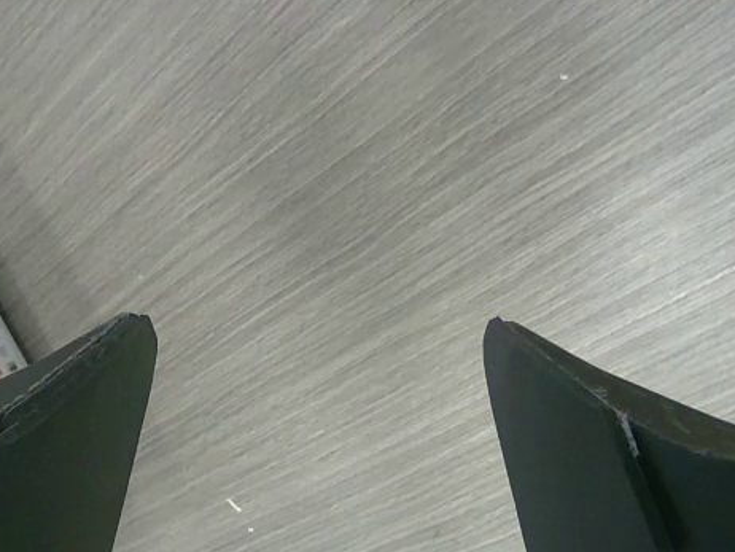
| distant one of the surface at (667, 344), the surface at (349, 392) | The surface at (349, 392) |
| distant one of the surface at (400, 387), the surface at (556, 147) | The surface at (400, 387) |
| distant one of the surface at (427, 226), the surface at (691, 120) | The surface at (427, 226) |
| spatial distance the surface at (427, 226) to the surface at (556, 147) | 2.7 inches |
